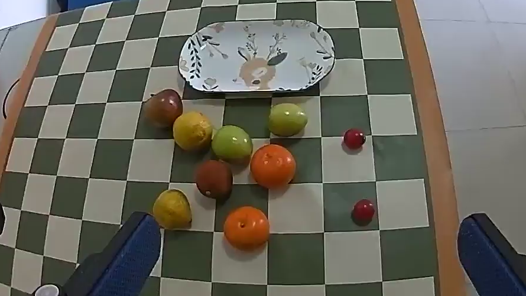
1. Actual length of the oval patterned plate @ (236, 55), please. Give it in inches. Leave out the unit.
10.8
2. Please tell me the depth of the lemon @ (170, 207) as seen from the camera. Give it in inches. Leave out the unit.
18.3
